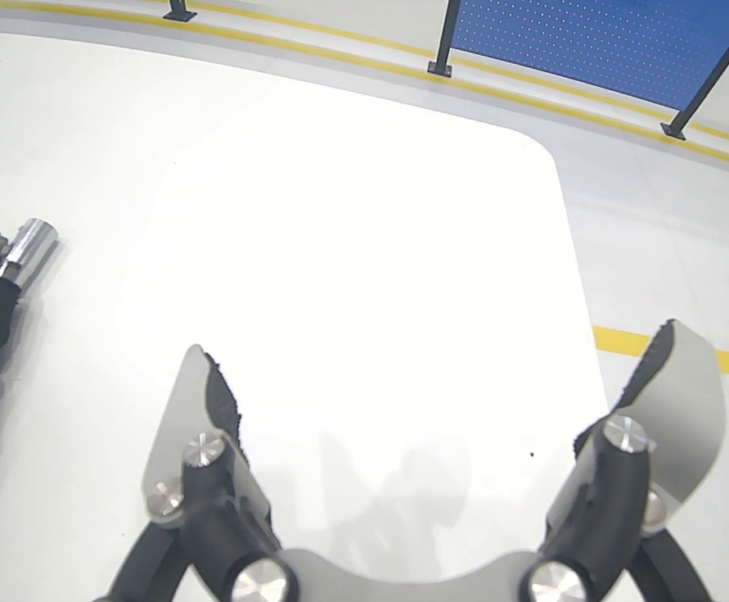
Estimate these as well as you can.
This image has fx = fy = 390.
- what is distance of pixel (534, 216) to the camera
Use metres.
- Maybe 0.34 metres.
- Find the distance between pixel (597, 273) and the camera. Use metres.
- Somewhere near 1.36 metres.
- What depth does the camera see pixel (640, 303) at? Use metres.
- It's roughly 1.28 metres from the lens.
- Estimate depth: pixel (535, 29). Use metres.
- About 1.99 metres from the camera.
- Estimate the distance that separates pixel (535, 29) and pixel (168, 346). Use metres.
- That's roughly 2.48 metres.
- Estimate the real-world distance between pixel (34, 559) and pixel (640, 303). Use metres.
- Roughly 1.59 metres.
